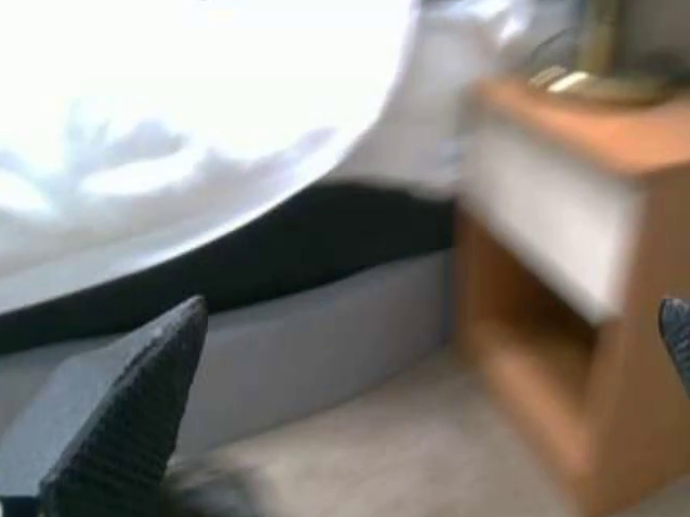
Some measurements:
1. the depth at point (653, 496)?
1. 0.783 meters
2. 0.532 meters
1
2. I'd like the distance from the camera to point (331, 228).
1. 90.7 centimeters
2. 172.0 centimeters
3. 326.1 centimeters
1
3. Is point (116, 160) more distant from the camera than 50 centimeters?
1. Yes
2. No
1
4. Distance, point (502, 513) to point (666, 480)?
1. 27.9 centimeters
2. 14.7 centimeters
1
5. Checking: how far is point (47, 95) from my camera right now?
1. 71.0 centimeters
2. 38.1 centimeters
1
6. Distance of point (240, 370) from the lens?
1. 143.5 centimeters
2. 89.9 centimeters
2
